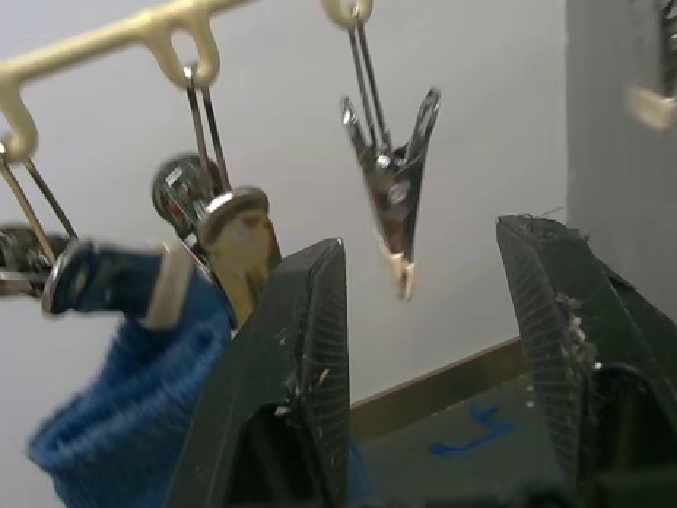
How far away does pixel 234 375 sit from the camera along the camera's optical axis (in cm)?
7.2

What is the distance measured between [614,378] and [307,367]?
3.6cm

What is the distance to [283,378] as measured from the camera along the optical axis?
0.070 m

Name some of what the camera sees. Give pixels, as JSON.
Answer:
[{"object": "empty metal clip", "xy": [393, 181]}, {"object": "blue sock", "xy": [132, 408]}]

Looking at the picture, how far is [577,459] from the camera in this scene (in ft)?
0.222

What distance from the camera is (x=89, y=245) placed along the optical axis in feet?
0.706

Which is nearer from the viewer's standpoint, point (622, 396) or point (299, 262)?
point (622, 396)

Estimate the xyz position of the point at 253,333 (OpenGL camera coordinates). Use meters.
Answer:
(-0.011, -0.010, -0.078)

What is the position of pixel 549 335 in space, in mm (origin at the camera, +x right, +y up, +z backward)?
(28, -11, -74)

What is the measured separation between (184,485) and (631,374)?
0.051m

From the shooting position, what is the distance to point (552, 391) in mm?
75

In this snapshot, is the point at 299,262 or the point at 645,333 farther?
the point at 299,262

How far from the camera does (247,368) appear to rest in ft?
0.238

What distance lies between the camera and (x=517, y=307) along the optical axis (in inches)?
3.58

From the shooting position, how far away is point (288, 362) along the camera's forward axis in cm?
7.2
